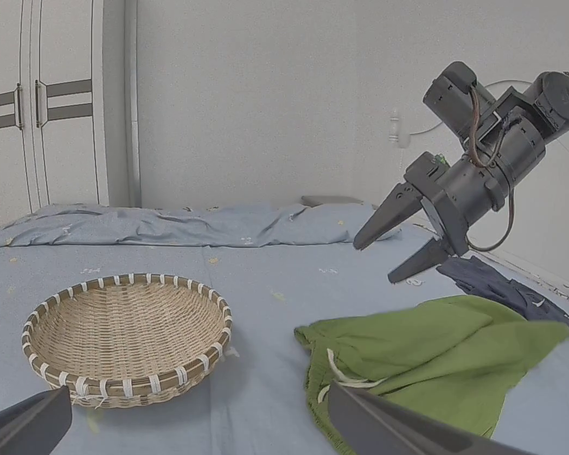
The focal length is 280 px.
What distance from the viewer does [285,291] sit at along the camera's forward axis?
611mm

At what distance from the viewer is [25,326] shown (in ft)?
0.75

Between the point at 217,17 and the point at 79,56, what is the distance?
3.248 ft

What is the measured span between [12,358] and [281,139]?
6.246 ft

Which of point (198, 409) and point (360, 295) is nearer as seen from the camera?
point (198, 409)

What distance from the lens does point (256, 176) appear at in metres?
1.95

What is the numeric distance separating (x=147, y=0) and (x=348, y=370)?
86.30 inches

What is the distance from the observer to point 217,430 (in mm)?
253

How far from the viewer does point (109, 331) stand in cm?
36.9

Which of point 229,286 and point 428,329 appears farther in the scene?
point 229,286

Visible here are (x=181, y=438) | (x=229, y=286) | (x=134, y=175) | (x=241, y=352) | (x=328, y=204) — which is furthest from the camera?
(x=134, y=175)

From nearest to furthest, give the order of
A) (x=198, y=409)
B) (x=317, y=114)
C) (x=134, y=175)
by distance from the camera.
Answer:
1. (x=198, y=409)
2. (x=134, y=175)
3. (x=317, y=114)

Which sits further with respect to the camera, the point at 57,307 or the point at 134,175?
the point at 134,175

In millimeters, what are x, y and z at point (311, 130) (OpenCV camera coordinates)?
(204, -680, 1996)

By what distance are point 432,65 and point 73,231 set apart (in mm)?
1713

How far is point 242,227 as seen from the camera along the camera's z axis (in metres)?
0.93

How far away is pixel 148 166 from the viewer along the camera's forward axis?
1699 millimetres

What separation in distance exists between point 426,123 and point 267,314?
1308mm

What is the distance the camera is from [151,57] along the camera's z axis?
153.4 centimetres

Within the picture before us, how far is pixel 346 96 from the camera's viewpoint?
202.0 cm

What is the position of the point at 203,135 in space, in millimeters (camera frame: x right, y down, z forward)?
(-511, -615, 1770)

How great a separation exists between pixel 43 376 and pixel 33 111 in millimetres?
1445

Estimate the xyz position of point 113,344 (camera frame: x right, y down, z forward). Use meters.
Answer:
(-0.250, 0.178, 0.348)
